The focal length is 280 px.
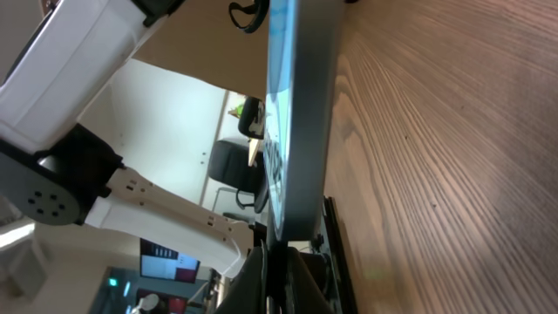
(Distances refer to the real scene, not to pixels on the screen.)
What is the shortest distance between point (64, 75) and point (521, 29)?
15.71 inches

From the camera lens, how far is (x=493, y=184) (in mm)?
240

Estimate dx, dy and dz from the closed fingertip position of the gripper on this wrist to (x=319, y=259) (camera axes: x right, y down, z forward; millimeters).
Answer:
(68, 127, 350)

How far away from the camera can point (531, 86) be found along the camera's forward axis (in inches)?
8.97

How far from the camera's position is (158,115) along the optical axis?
9.977ft

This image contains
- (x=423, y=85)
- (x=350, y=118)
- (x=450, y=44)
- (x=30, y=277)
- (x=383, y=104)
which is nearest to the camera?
(x=450, y=44)

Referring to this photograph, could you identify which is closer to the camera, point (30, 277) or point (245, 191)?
point (245, 191)

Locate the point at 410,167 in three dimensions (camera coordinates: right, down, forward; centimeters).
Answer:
(16.4, 1.4, 34.5)

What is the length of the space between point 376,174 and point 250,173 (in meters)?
2.60

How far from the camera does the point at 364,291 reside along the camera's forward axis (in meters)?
0.38

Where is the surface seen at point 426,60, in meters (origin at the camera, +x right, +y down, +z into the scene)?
(0.192, -0.122, 0.358)

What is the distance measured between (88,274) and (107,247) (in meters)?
0.41

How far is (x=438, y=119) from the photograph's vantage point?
1.039 feet

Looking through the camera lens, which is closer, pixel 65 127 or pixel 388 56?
pixel 65 127

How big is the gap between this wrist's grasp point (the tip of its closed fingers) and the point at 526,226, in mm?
220

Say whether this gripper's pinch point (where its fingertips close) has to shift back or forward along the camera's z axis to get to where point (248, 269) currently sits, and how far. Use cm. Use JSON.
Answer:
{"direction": "back", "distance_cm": 2.1}

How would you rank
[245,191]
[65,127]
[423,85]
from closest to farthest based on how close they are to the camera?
1. [65,127]
2. [423,85]
3. [245,191]

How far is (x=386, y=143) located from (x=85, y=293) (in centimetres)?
439.8

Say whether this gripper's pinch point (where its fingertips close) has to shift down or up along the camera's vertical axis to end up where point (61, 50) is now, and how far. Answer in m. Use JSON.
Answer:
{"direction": "up", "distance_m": 0.122}

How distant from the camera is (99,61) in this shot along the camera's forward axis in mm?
240

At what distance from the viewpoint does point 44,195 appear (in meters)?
0.28

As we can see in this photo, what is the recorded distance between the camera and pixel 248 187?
299.9cm

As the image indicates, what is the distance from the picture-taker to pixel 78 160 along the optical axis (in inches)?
11.95

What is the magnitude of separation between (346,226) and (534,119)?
11.59 inches

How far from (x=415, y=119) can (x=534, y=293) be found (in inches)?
8.36

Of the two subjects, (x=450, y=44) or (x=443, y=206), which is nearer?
(x=443, y=206)

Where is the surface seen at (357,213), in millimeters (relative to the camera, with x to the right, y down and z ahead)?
(126, 88, 437)
